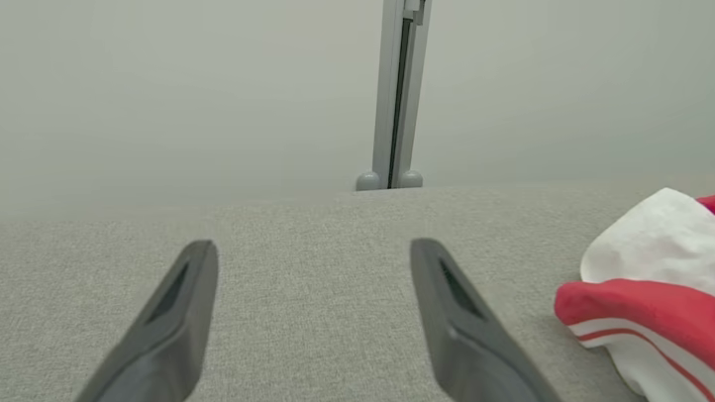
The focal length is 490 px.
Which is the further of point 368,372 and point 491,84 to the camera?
point 491,84

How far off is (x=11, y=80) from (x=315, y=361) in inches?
24.76

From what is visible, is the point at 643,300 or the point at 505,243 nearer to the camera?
the point at 643,300

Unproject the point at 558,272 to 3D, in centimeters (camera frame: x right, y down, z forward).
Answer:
(13.6, 4.9, 33.8)

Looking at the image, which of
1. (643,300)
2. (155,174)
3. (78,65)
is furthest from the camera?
(155,174)

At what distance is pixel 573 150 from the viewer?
2.814 feet

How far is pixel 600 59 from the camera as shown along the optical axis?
2.574 feet

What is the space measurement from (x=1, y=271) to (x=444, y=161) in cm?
64.6

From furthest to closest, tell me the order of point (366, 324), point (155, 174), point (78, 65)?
point (155, 174) > point (78, 65) > point (366, 324)

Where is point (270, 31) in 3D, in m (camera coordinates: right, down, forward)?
(-0.120, -0.233, 0.669)

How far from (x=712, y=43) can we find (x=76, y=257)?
95.0 centimetres

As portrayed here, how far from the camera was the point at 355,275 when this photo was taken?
1.065ft

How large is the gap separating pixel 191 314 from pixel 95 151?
28.11 inches

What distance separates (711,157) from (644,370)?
34.44 inches

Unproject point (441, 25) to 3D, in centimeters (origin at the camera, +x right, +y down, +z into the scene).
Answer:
(11.9, -25.1, 71.3)

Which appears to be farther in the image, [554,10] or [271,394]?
[554,10]

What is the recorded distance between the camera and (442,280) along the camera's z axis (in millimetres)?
90

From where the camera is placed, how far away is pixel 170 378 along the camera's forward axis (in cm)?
7.4

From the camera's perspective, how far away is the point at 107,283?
31.1 centimetres

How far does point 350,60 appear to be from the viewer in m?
0.713

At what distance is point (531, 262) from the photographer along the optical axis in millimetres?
348

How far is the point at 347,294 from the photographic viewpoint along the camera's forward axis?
306 millimetres

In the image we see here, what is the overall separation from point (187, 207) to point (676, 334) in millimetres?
363
